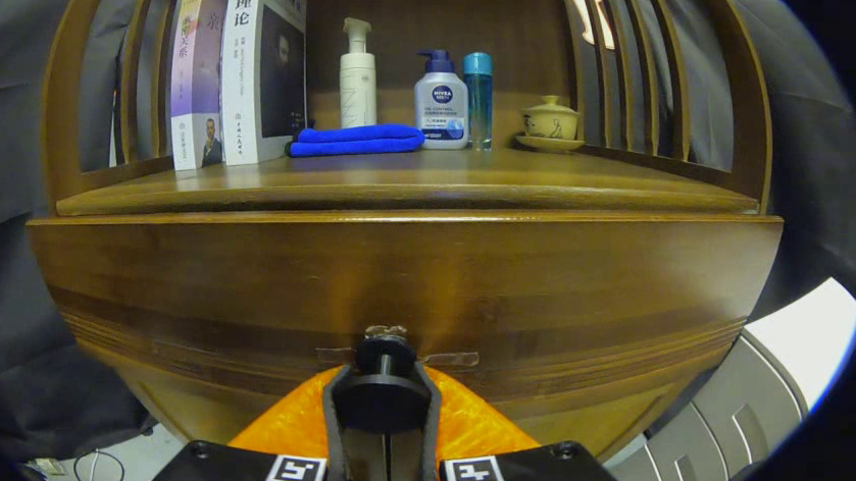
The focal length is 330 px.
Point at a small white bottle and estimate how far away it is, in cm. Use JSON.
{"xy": [439, 89], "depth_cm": 32.8}
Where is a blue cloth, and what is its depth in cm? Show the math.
Location: (366, 140)
Endpoints: (291, 143), (424, 136)
Size in the image = sqrt((424 - 291)**2 + (143 - 136)**2) = 133 px
True size ~ 12.9 cm
Distance from the camera = focal length * true size / size in the image = 330 * 12.9 / 133 = 32.0 cm
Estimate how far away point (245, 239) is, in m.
0.135
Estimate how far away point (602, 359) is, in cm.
14.9
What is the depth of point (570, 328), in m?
0.142
